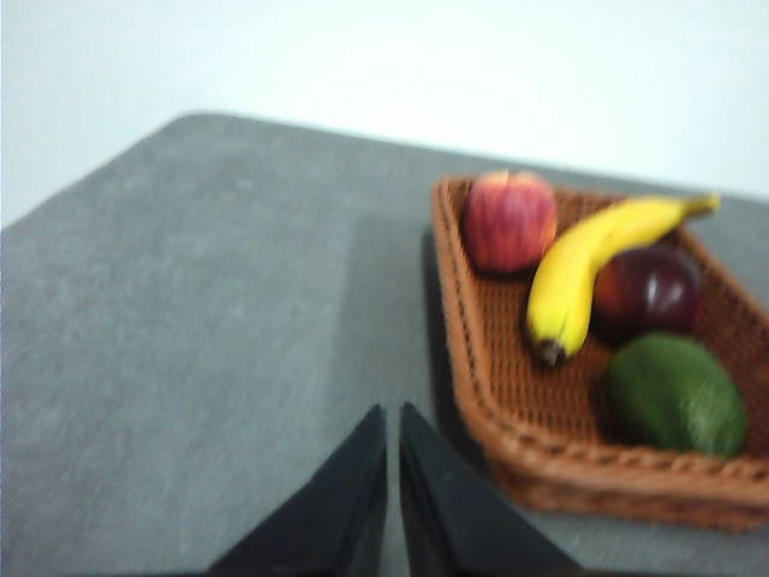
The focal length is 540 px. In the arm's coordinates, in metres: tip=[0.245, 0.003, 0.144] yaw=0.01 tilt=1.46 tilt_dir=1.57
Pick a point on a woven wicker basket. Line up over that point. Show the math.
Woven wicker basket: pixel (481, 349)
Where the gripper would land: below the picture
Error right in the picture ~ 0.047 m
Error up in the picture ~ 0.122 m
Picture right, in the arm's axes = (cos(yaw), sin(yaw)) = (cos(0.01), sin(0.01)) = (1.000, 0.010)
Picture up, in the arm's axes = (-sin(yaw), cos(yaw)) = (-0.010, 1.000)
Move = error right * picture right + error up * picture up = 0.047 * (1.000, 0.010) + 0.122 * (-0.010, 1.000) = (0.046, 0.122) m
Target = tip + move = (0.245, 0.003) + (0.046, 0.122) = (0.291, 0.125) m
Length of the move = sqrt(0.046**2 + 0.122**2) = 0.130 m
Already lined up (within 0.02 m)? 0.130 >= 0.02, so no
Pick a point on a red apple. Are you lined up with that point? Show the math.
Red apple: pixel (511, 220)
Where the gripper would land: below the picture
Error right in the picture ~ 0.086 m
Error up in the picture ~ 0.264 m
Picture right, in the arm's axes = (cos(yaw), sin(yaw)) = (cos(0.01), sin(0.01)) = (1.000, 0.010)
Picture up, in the arm's axes = (-sin(yaw), cos(yaw)) = (-0.010, 1.000)
Move = error right * picture right + error up * picture up = 0.086 * (1.000, 0.010) + 0.264 * (-0.010, 1.000) = (0.083, 0.265) m
Target = tip + move = (0.245, 0.003) + (0.083, 0.265) = (0.328, 0.268) m
Length of the move = sqrt(0.083**2 + 0.265**2) = 0.278 m
Lined up (within 0.02 m)? 0.278 >= 0.02, so no
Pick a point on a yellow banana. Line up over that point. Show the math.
Yellow banana: pixel (585, 269)
Where the gripper would land: below the picture
Error right in the picture ~ 0.133 m
Error up in the picture ~ 0.232 m
Picture right, in the arm's axes = (cos(yaw), sin(yaw)) = (cos(0.01), sin(0.01)) = (1.000, 0.010)
Picture up, in the arm's axes = (-sin(yaw), cos(yaw)) = (-0.010, 1.000)
Move = error right * picture right + error up * picture up = 0.133 * (1.000, 0.010) + 0.232 * (-0.010, 1.000) = (0.131, 0.233) m
Target = tip + move = (0.245, 0.003) + (0.131, 0.233) = (0.376, 0.236) m
Length of the move = sqrt(0.131**2 + 0.233**2) = 0.267 m
Already lined up (within 0.02 m)? 0.267 >= 0.02, so no
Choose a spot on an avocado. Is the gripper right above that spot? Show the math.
Avocado: pixel (675, 393)
Where the gripper would land: below the picture
Error right in the picture ~ 0.138 m
Error up in the picture ~ 0.109 m
Picture right, in the arm's axes = (cos(yaw), sin(yaw)) = (cos(0.01), sin(0.01)) = (1.000, 0.010)
Picture up, in the arm's axes = (-sin(yaw), cos(yaw)) = (-0.010, 1.000)
Move = error right * picture right + error up * picture up = 0.138 * (1.000, 0.010) + 0.109 * (-0.010, 1.000) = (0.137, 0.110) m
Target = tip + move = (0.245, 0.003) + (0.137, 0.110) = (0.382, 0.113) m
Length of the move = sqrt(0.137**2 + 0.110**2) = 0.176 m
Lined up (within 0.02 m)? 0.176 >= 0.02, so no
